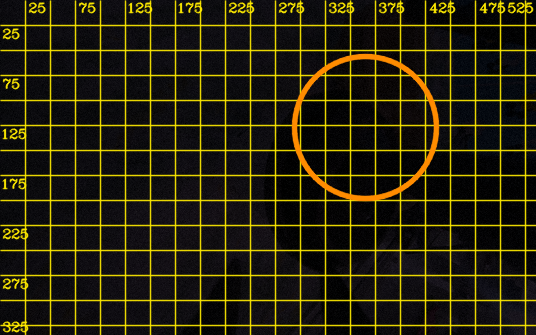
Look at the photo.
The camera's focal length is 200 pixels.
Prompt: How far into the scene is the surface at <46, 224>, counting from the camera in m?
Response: 0.129

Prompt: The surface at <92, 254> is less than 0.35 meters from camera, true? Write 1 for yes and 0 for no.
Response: 1

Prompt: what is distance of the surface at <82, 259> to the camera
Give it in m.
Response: 0.140

